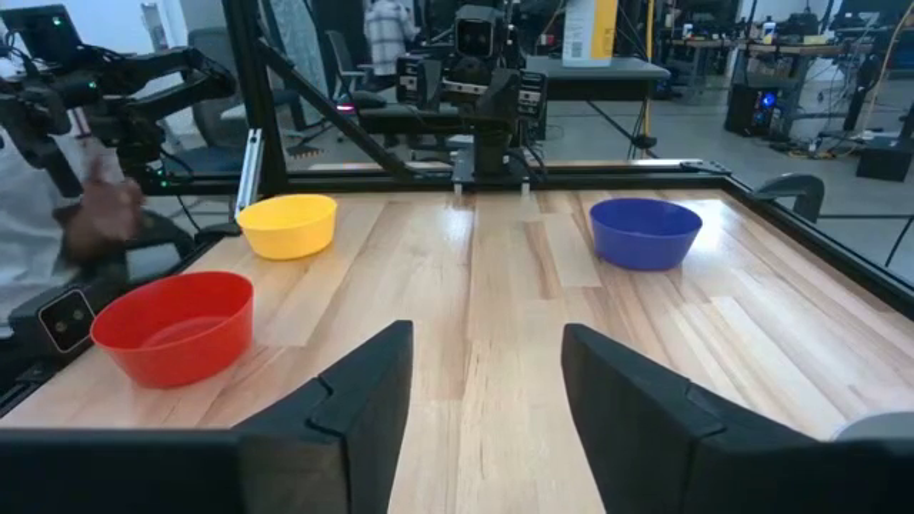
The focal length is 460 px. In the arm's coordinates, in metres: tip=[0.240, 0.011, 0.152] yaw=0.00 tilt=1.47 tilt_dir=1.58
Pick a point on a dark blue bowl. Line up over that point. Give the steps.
Dark blue bowl: at (649, 244)
Spot straight below the gripper: below the image
Gap right in the image ≈ 0.187 m
Gap up in the image ≈ 0.351 m
Image right, in the arm's axes = (cos(yaw), sin(yaw)) = (cos(0.00), sin(0.00)) = (1.000, 0.000)
Image up, in the arm's axes = (-sin(yaw), cos(yaw)) = (0.000, 1.000)
Move = gap right × image right + gap up × image up = 0.187 × (1.000, 0.000) + 0.351 × (0.000, 1.000) = (0.187, 0.351) m
Target = tip + move = (0.240, 0.011) + (0.187, 0.351) = (0.427, 0.362) m
Length of the move = √(0.187² + 0.351²) = 0.398 m
Lined up before moving (within 0.02 m)? 0.398 ≥ 0.02, so no
